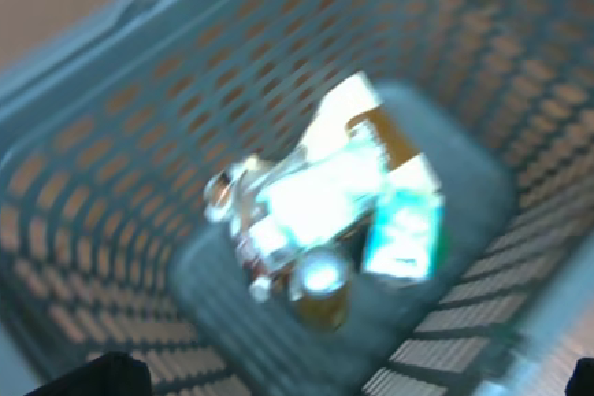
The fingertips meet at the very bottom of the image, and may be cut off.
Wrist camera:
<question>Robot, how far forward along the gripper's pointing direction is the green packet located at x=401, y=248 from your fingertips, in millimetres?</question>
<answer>around 241 millimetres</answer>
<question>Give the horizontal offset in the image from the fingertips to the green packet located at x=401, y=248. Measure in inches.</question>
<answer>right by 1.5 inches</answer>
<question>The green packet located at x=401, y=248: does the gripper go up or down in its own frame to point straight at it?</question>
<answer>down</answer>
